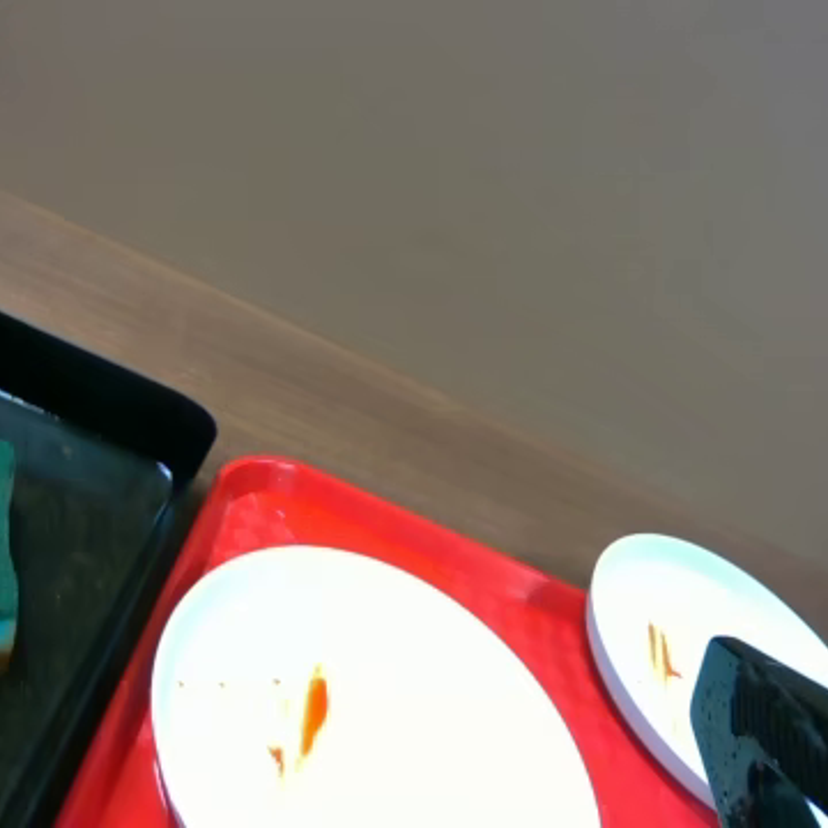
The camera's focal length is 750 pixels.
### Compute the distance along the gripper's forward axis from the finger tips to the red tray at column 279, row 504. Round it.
roughly 11 inches

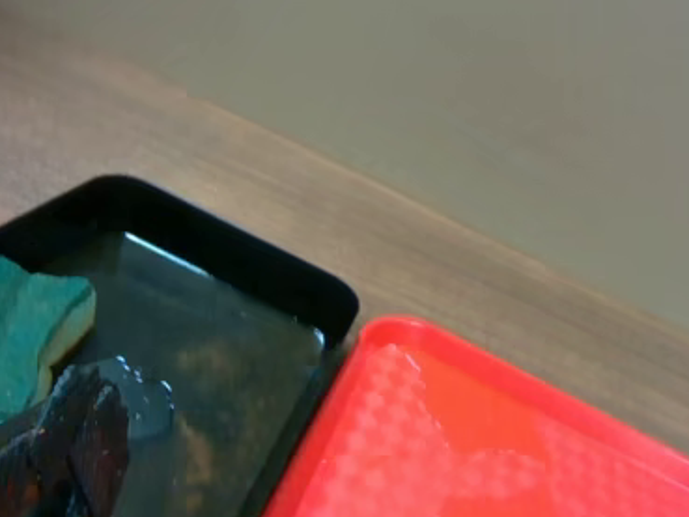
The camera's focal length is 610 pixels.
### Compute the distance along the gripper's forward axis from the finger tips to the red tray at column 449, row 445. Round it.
roughly 8 inches

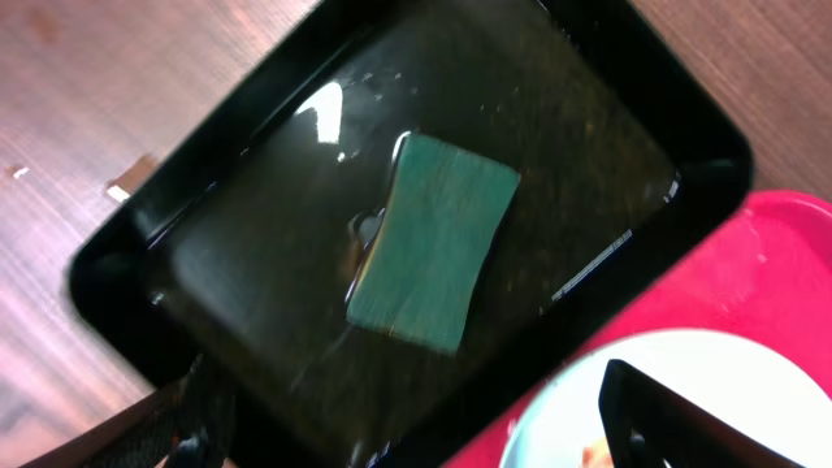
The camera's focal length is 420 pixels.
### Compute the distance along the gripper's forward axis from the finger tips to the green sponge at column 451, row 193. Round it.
roughly 4 inches

